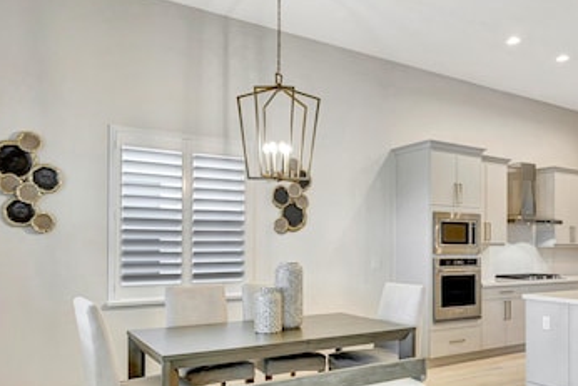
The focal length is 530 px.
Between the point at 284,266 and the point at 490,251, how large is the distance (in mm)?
4004

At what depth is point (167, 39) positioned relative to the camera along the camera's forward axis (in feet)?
15.1

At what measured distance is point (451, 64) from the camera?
228 inches

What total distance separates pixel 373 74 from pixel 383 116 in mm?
445

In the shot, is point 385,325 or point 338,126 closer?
point 385,325

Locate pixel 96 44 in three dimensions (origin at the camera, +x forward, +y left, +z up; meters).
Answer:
(4.35, 1.45, 1.13)

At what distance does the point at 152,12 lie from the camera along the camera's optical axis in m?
4.57

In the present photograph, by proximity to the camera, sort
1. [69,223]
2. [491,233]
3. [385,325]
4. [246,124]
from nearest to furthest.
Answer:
[385,325] → [69,223] → [246,124] → [491,233]

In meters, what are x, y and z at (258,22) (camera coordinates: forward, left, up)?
(4.95, 0.25, 1.52)

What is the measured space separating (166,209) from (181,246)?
324mm

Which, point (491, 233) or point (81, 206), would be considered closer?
point (81, 206)

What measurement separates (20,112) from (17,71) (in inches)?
11.7

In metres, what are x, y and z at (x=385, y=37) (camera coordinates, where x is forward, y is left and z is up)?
(5.14, -0.94, 1.48)

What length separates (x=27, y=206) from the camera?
4.00 m

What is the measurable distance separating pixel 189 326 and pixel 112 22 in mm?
2477

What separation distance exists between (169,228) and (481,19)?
127 inches

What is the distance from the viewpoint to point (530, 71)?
5.86 meters

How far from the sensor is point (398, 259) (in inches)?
219

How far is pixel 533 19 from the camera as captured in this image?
4.55m

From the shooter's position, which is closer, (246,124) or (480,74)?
(246,124)

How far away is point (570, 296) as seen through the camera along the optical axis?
3.96 metres

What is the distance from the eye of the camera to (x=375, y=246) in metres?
5.49

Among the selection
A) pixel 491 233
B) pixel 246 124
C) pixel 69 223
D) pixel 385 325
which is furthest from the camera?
pixel 491 233
